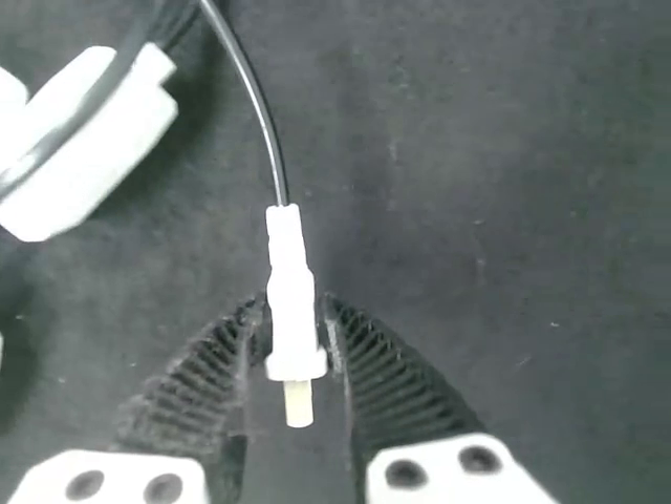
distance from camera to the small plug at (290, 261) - 4.6 in
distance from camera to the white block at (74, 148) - 4.5 in
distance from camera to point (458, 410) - 3.5 in
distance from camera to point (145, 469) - 2.9 in
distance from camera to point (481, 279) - 6.1 in
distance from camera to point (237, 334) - 4.4 in
